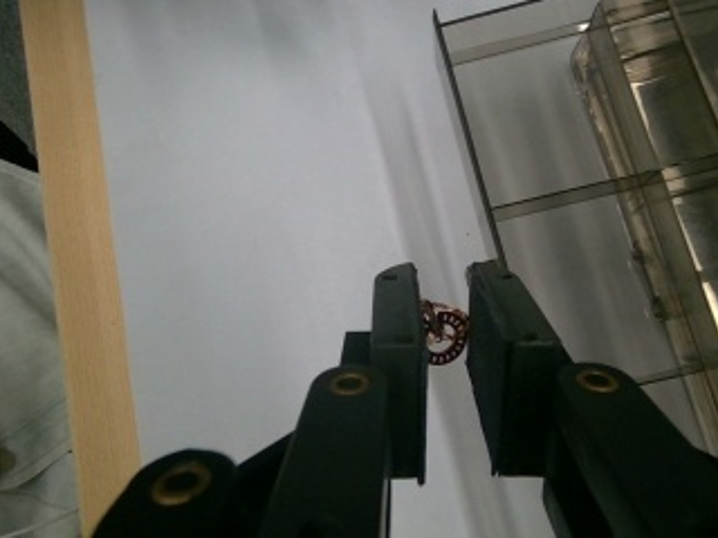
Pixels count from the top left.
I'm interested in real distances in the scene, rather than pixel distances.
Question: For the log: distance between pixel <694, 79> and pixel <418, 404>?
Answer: I'd say 17.6 cm.

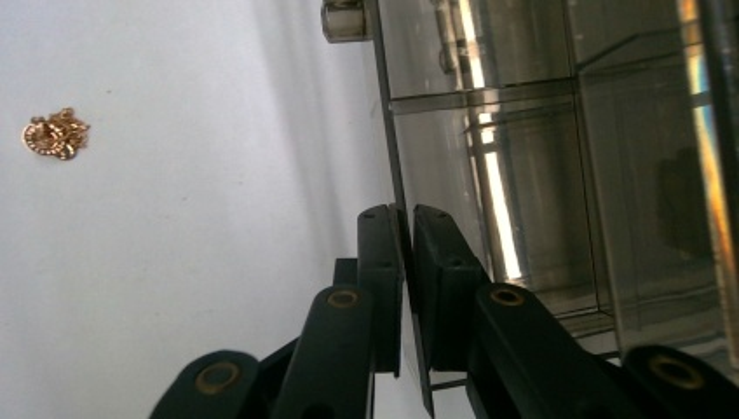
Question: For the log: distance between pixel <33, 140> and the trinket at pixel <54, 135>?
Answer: I'd say 0.8 cm.

